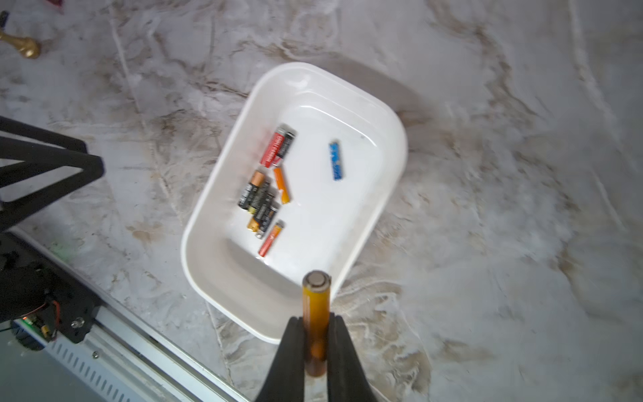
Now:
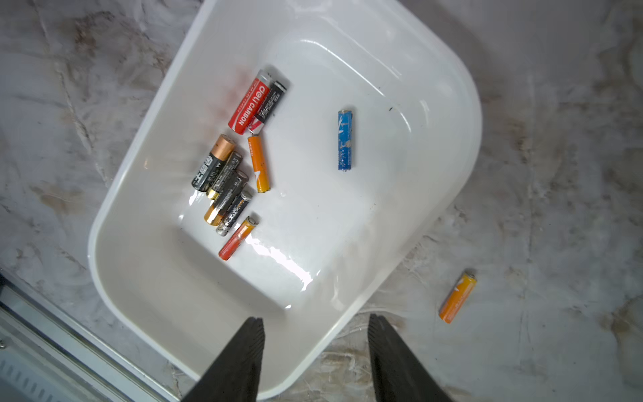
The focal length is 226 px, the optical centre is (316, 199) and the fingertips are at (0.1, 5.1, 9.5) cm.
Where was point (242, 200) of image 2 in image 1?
[272, 211]
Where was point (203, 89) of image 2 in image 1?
[246, 142]
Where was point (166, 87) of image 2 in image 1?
[228, 143]
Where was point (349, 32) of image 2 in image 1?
[329, 97]
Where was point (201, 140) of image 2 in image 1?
[243, 174]
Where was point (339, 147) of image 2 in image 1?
[332, 165]
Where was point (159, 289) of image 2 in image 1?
[220, 278]
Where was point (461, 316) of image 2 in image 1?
[443, 276]
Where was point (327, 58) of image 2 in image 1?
[318, 114]
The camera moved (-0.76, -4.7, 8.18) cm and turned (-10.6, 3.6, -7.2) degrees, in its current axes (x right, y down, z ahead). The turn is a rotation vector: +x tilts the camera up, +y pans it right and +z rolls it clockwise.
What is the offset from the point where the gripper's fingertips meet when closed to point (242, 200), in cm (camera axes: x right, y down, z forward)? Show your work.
Match in image 1: (272, 211)
Lens distortion: small
With the camera's turn undone = (272, 211) rotated by (10.6, -3.6, 7.2) degrees = (258, 162)
Disparity in y = 162 - 200 = -38 px
Pixels from centre = 162 - 199 = -37 px
Depth = (focal length * move down - pixels from centre * move ahead) / disparity = (226 * (-4.7) - (-37) * 8.18) / (-38) = (-1062.2 - (-302.66)) / (-38) = -759.54 / (-38) = 20.0 cm
Right of the camera = (x - centre x) * depth / focal length = (242 - 316) * 20.0 / 226 = -6.5 cm
Down from the camera = (y - centre y) * depth / focal length = (200 - 199) * 20.0 / 226 = 0.1 cm
From the fingertips = (right, down, depth) - fingertips = (-6.5, 0.1, 20.0) - (0.1, 5.1, 9.5) = (-6.6, -5.0, 10.5) cm
Is that point where the fingertips would close? no
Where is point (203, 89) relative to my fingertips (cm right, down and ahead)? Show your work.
Match in image 1: (246, 142)
Lens distortion: small
With the camera's turn undone = (246, 142) rotated by (10.6, -3.6, 7.2) degrees = (236, 83)
Disparity in x = 236 - 203 = 33 px
Pixels from centre = 236 - 316 = -80 px
Depth = (focal length * move right - pixels from centre * move ahead) / disparity = (226 * (-0.76) - (-80) * 8.18) / 33 = (-171.76 - (-654.4)) / 33 = 482.64 / 33 = 14.6 cm
Right of the camera ~ -7.3 cm
Down from the camera ~ -6.7 cm
From the fingertips = (right, down, depth) - fingertips = (-7.3, -6.7, 14.6) - (0.1, 5.1, 9.5) = (-7.4, -11.8, 5.1) cm
Is that point where the fingertips would close? no
